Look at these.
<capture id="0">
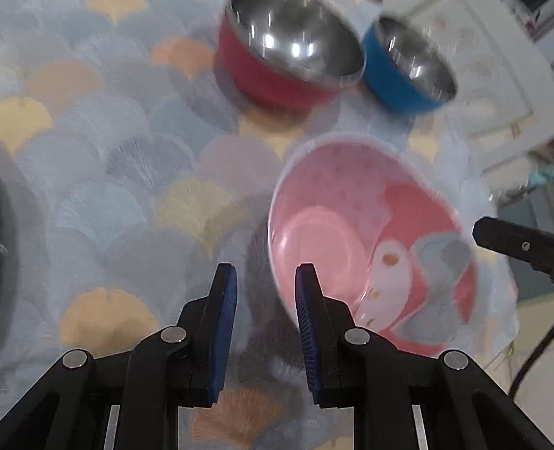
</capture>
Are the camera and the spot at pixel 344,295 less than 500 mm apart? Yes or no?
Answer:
Yes
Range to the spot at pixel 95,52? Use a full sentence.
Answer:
From where the picture was taken, the spot at pixel 95,52 is about 197 mm away.
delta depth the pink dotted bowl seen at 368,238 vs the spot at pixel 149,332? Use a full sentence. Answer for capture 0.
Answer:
The difference in camera distance, the pink dotted bowl seen at 368,238 minus the spot at pixel 149,332, is 69 mm.
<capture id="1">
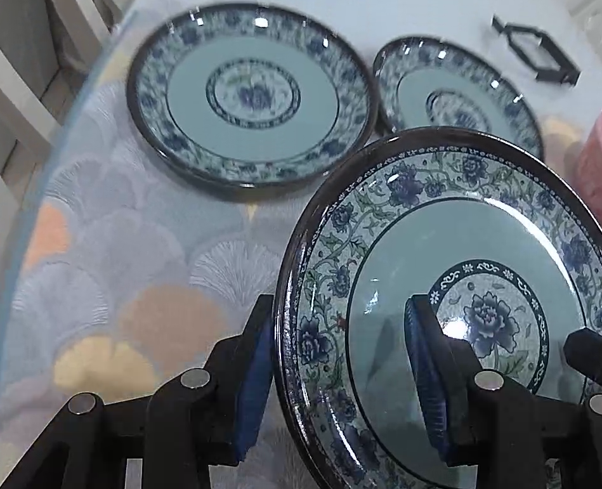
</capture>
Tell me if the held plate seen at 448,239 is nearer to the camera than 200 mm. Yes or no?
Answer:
Yes
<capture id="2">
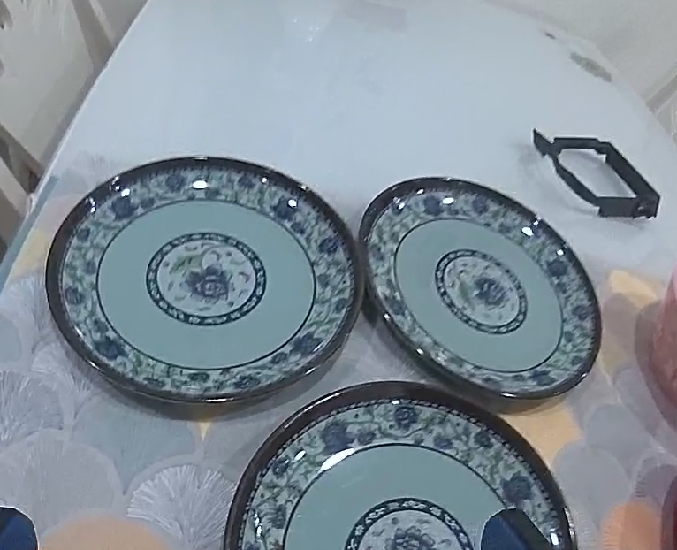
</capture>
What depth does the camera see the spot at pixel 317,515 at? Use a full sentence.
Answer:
The range from the camera to the spot at pixel 317,515 is 227 mm.
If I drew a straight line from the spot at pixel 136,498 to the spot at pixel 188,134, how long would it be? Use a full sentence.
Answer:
The straight-line distance between the spot at pixel 136,498 and the spot at pixel 188,134 is 291 mm.
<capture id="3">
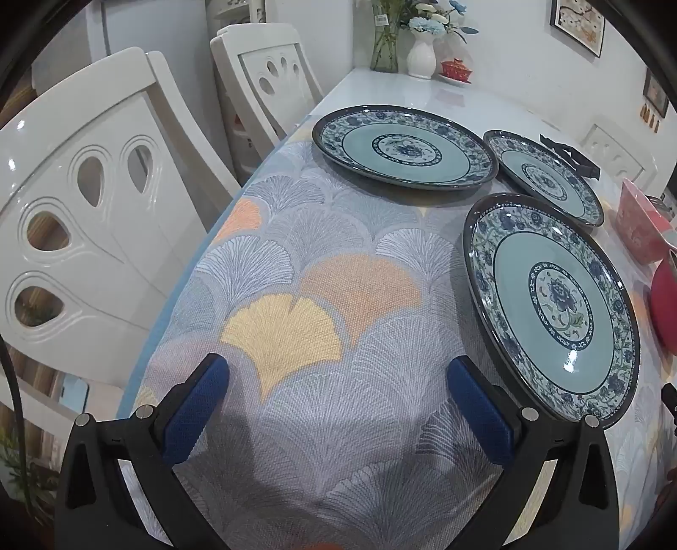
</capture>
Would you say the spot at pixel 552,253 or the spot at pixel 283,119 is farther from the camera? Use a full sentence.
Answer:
Looking at the spot at pixel 552,253 and the spot at pixel 283,119, the one further back is the spot at pixel 283,119.
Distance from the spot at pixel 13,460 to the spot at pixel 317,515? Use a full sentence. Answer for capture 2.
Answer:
The 3D distance between the spot at pixel 317,515 and the spot at pixel 13,460 comes to 144 mm.
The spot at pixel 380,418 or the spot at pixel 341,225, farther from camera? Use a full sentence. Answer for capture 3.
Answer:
Of the spot at pixel 380,418 and the spot at pixel 341,225, the one with the larger depth is the spot at pixel 341,225.
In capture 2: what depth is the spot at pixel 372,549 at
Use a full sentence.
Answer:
From where the picture was taken, the spot at pixel 372,549 is about 224 mm away.
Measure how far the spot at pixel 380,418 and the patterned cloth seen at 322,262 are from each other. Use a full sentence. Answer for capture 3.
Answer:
Going straight from the spot at pixel 380,418 to the patterned cloth seen at 322,262 covers 83 mm.
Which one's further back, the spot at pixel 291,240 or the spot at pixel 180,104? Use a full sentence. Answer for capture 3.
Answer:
Between the spot at pixel 291,240 and the spot at pixel 180,104, the object deeper in the scene is the spot at pixel 180,104.
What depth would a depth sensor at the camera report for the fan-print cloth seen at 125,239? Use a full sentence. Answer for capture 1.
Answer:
The fan-print cloth seen at 125,239 appears at a camera distance of 199 mm.
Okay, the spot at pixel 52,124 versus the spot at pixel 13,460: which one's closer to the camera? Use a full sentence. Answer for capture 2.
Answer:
Of the two, the spot at pixel 52,124 and the spot at pixel 13,460, the one nearest the camera is the spot at pixel 13,460.
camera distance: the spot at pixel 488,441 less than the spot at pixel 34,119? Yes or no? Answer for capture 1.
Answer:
Yes
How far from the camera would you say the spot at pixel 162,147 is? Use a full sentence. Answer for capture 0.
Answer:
In camera coordinates, the spot at pixel 162,147 has a depth of 203 mm.
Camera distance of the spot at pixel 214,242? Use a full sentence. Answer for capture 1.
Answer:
The scene depth at the spot at pixel 214,242 is 214 mm.
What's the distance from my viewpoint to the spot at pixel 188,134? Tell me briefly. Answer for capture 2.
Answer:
The depth of the spot at pixel 188,134 is 411 mm.
